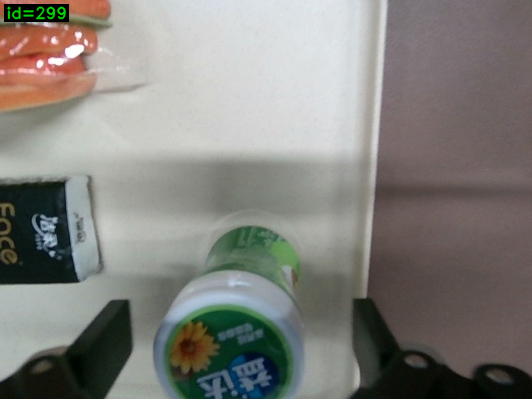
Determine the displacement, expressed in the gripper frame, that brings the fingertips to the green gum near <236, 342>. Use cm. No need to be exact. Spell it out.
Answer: Left zero centimetres, then down zero centimetres, then back two centimetres.
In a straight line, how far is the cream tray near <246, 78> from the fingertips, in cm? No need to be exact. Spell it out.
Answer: Eleven centimetres.
